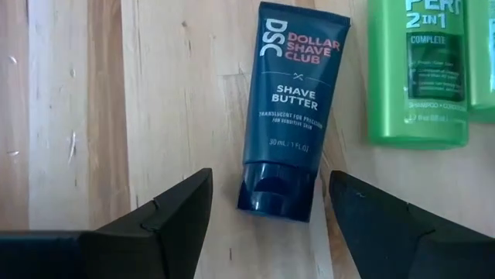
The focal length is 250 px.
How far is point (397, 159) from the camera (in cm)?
12.1
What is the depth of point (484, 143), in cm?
12.4
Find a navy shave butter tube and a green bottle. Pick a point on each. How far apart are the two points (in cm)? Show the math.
Navy shave butter tube: pixel (302, 33), depth ≈ 11.3 cm
Green bottle: pixel (416, 94), depth ≈ 10.0 cm
Gap across the image ≈ 5.3 cm
Depth gap = 11.3 - 10.0 = 1.3 cm
Total distance = √(gap across the image² + depth gap²) = √(5.3² + 1.3²) = 5.5 cm
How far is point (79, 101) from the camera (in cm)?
11.7
